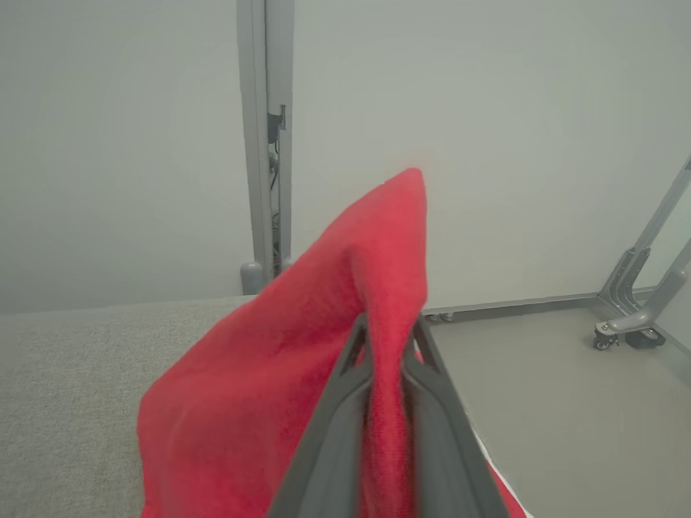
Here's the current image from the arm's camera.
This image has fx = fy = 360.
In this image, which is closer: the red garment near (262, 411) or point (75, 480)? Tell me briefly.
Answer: The red garment near (262, 411), it seems.
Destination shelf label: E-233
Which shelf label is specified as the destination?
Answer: E-233
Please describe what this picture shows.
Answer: A dark gripper holds up a piece of red fabric in front of plain pale panels, with a grey surface on the left and a metal stand on casters at the right.
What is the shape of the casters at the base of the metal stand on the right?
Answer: Round, like small wheels.
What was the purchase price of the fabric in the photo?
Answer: The price cannot be determined from the photo.
